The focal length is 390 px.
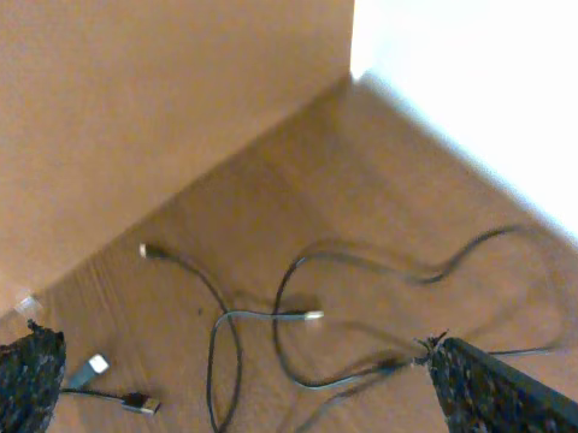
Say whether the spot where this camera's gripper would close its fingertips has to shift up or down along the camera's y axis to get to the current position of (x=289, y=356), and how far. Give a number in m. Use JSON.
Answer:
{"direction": "down", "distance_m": 0.085}

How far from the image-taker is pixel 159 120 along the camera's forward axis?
334mm

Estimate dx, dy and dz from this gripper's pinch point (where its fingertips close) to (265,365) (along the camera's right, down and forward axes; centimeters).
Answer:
(-1.2, 9.2, 23.5)

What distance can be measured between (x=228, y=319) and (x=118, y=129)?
0.189 metres

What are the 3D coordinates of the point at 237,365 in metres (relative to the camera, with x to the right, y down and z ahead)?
(-0.044, 0.127, 0.331)

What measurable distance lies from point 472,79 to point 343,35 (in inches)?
5.71

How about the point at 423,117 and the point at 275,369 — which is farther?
the point at 423,117

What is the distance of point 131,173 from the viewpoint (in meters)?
0.352

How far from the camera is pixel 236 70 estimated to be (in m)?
0.356

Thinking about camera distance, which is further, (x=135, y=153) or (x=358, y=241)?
(x=358, y=241)

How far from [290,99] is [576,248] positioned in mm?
303

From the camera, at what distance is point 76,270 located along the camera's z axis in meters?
0.380

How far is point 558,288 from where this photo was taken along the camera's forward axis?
34.3 cm

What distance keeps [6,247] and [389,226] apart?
34.0 centimetres

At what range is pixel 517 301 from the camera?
34.0 centimetres

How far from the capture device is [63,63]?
24.7 centimetres

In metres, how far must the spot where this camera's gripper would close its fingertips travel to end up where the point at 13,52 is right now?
0.243

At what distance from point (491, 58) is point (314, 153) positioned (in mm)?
177

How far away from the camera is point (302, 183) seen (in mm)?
407

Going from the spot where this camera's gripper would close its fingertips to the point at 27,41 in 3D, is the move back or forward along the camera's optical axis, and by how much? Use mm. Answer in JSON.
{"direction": "forward", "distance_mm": 129}

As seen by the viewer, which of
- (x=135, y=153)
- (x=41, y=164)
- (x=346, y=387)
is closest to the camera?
(x=41, y=164)

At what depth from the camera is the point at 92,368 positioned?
13.14 inches

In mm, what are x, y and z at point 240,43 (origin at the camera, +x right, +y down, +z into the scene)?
(-43, -152, 340)

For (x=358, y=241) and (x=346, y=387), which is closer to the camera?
(x=346, y=387)

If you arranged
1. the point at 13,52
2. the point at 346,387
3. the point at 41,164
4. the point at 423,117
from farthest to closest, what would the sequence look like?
the point at 423,117 → the point at 346,387 → the point at 41,164 → the point at 13,52

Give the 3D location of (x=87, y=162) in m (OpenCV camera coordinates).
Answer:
(-0.167, -0.045, 0.312)

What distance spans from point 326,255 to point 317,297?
0.135 ft
